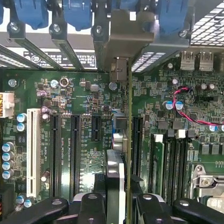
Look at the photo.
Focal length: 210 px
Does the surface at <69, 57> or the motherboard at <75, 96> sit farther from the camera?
the motherboard at <75, 96>
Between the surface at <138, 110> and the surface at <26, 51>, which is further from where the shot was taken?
the surface at <138, 110>
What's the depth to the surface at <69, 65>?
about 187 millimetres
